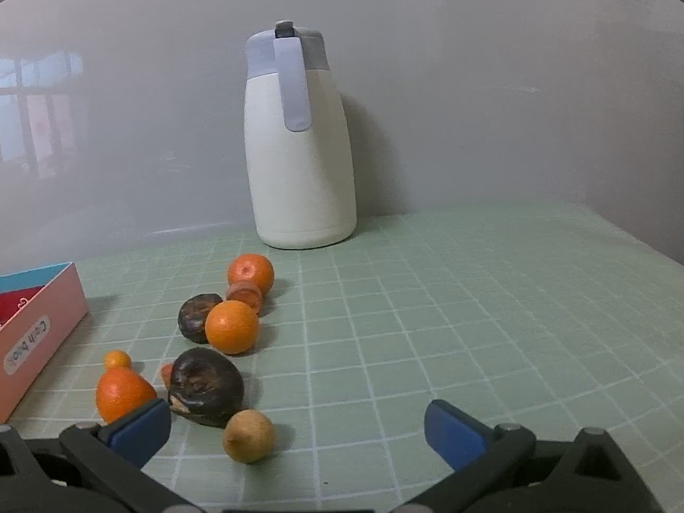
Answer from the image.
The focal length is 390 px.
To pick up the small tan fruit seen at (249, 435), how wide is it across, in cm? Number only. 2.6
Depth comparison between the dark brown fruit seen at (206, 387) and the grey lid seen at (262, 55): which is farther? grey lid
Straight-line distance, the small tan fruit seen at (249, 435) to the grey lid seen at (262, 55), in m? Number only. 0.377
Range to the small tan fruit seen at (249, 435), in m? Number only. 0.176
